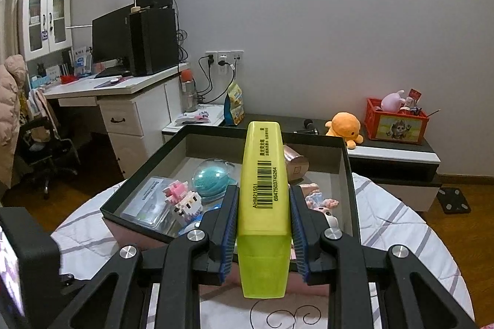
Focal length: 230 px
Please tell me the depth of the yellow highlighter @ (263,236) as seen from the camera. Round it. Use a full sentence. The depth of the yellow highlighter @ (263,236) is 4 inches.
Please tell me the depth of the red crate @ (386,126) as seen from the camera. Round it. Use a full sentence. The depth of the red crate @ (386,126) is 40 inches.
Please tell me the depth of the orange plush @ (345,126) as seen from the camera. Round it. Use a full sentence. The depth of the orange plush @ (345,126) is 39 inches.
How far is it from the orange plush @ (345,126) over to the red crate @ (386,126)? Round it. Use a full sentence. The red crate @ (386,126) lies at a distance from the orange plush @ (345,126) of about 10 inches.
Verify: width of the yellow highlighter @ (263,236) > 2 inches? No.
